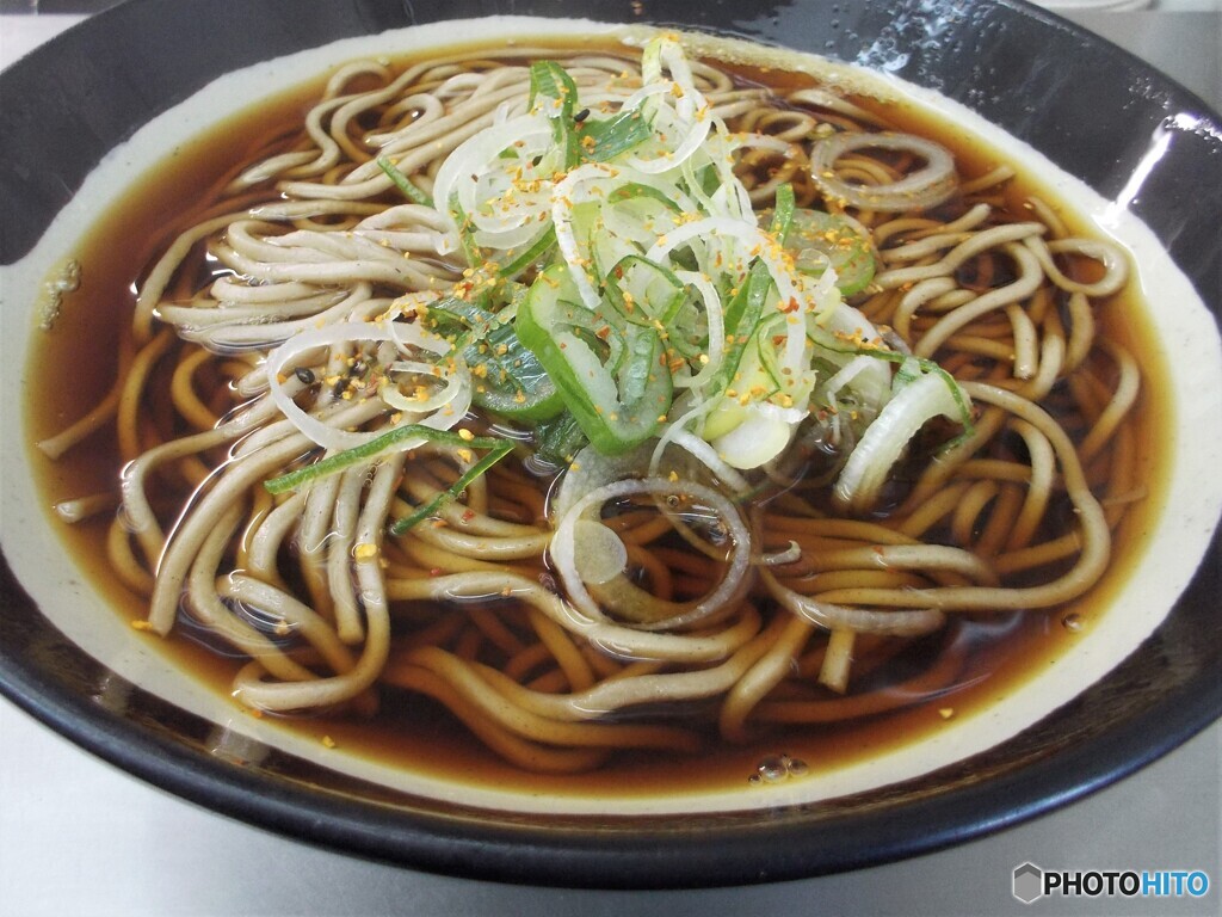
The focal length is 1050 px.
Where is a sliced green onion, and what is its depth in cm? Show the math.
Position in the image: (372, 453)
Edges: (263, 481), (507, 441)
Apparent size = sqrt((507 - 263)^2 + (481 - 441)^2) = 247 px
Physical size: about 3.6 cm
Depth = focal length * physical size / apparent size = 1050 * 3.6 / 247 = 15.3 cm
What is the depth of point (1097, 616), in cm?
15.4
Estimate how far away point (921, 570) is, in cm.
16.0
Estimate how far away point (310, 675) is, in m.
0.147
